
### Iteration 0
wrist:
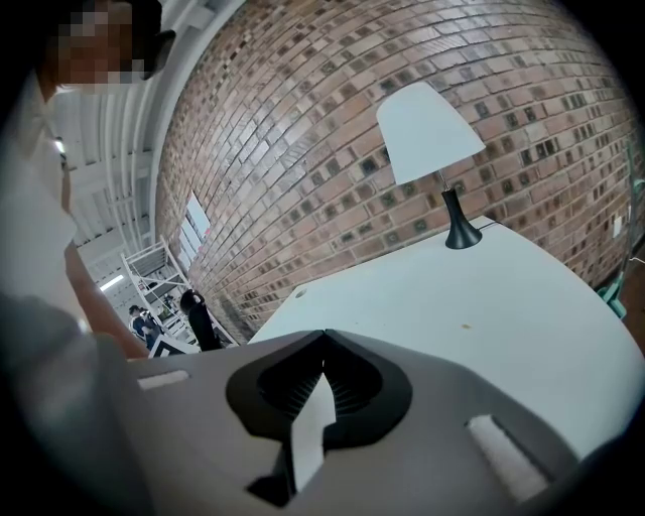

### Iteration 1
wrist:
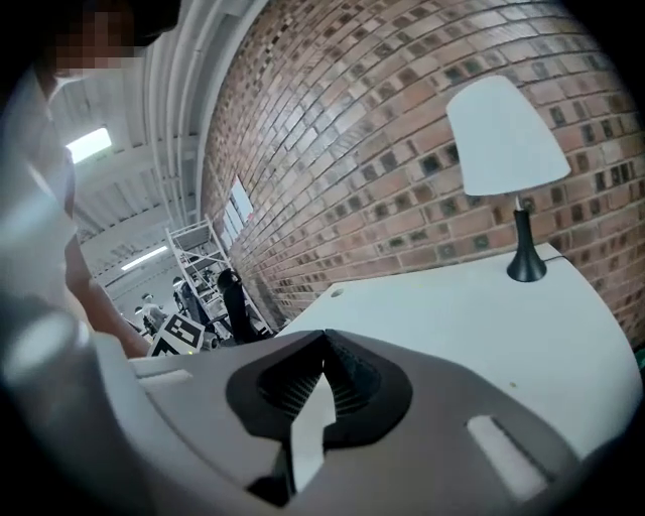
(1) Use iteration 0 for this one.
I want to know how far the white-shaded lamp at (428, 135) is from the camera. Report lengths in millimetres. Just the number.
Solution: 194
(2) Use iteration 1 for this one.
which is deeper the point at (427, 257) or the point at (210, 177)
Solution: point at (210, 177)
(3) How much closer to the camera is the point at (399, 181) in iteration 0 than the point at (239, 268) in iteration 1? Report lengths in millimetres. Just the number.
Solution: 1537
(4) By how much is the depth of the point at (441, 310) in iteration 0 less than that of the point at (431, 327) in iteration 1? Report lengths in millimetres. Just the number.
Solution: 40
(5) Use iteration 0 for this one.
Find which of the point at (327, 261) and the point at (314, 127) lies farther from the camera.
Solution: point at (327, 261)
